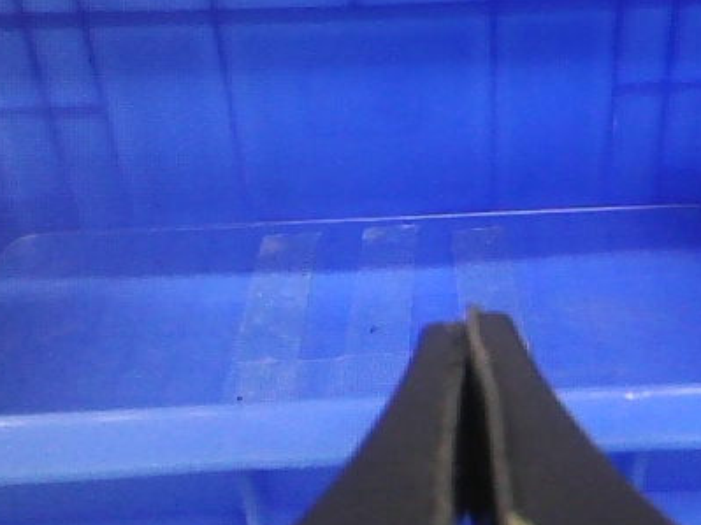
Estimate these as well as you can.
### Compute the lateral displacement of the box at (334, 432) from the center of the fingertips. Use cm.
I'd say 2.1 cm to the left.

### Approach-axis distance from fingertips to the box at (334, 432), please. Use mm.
17 mm more.

